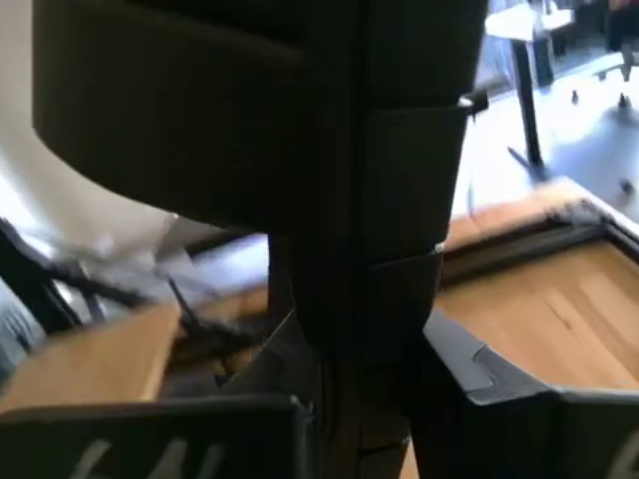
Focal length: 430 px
Range to pixel (597,125)?
303.4 centimeters
Are the camera and pixel (455,69) separated by more than 8.3 centimeters?
no
What's the distance from my viewpoint to pixel (509,177)?
284.8 centimeters
what is distance between pixel (509,177) and pixel (296,233)
308.0 centimeters
Give an estimate of the distance between pixel (370,262) and pixel (77,151).
5.1 centimeters
Where along the depth axis is pixel (77,151), counting from the camera?
7.0 centimeters
Camera distance of pixel (177,116)?
6.5 centimeters
the camera and pixel (370,262) less than 10 centimeters apart?
yes
